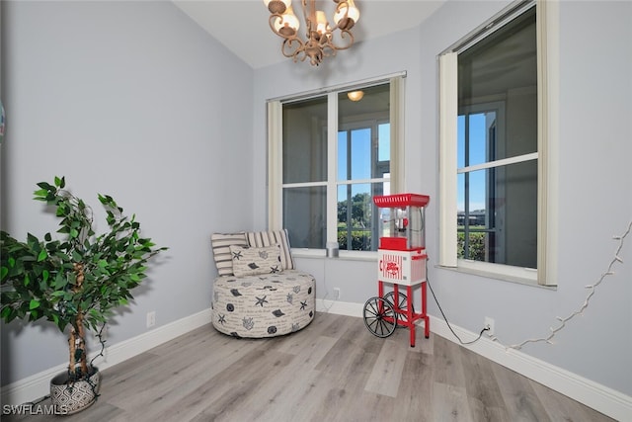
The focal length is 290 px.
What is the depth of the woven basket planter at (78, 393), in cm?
156.3
